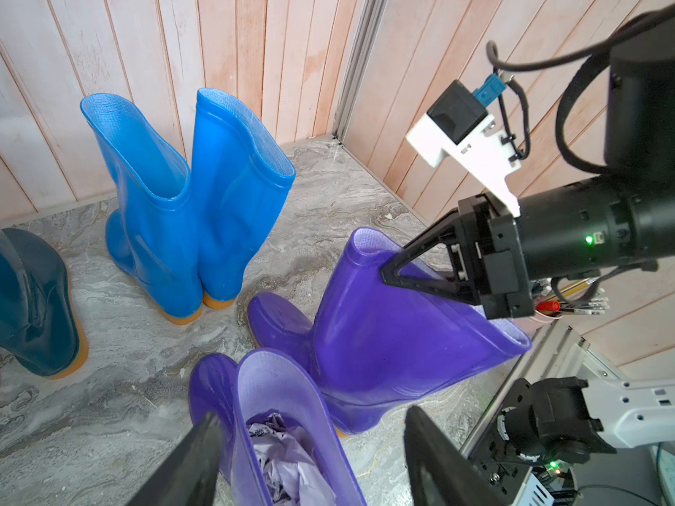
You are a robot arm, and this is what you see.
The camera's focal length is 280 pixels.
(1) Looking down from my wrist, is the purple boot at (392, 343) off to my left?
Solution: No
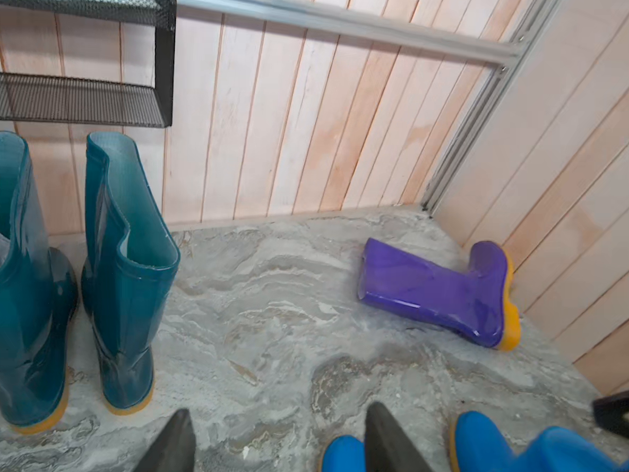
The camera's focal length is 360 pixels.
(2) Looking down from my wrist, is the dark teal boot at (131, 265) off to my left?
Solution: Yes
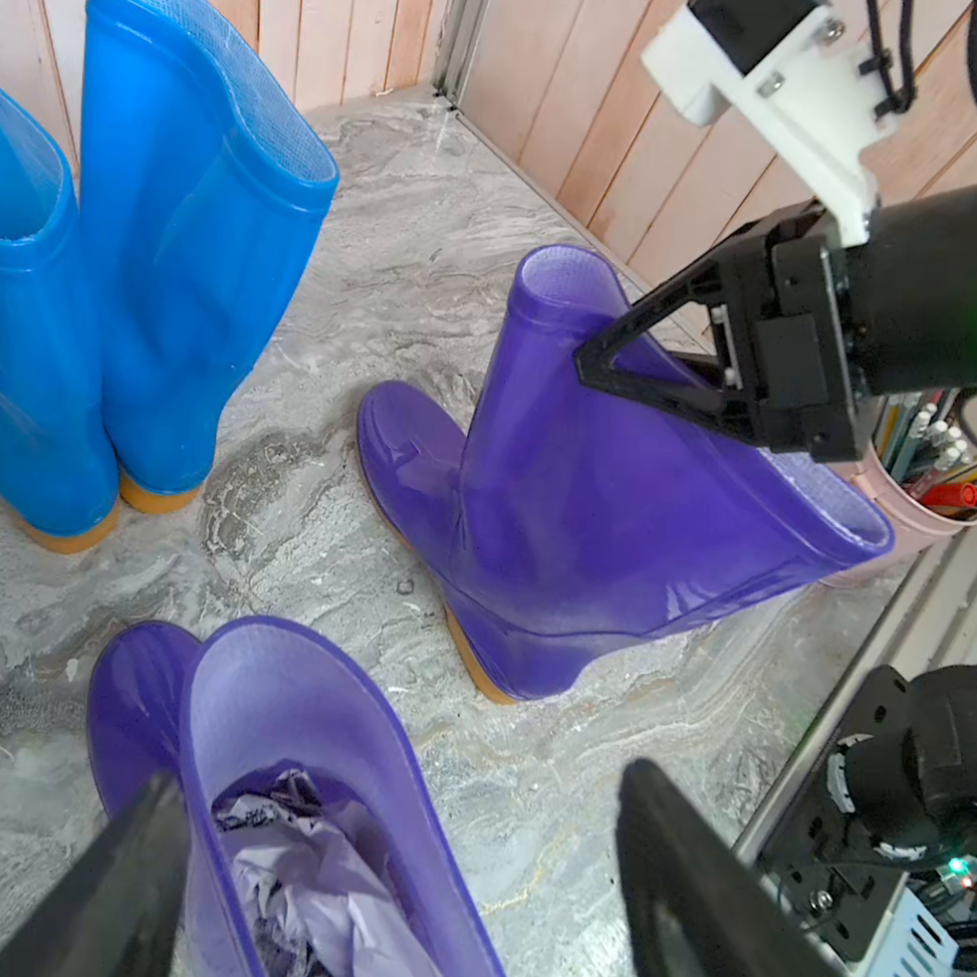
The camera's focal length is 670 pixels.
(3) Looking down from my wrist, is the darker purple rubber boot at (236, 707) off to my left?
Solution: Yes
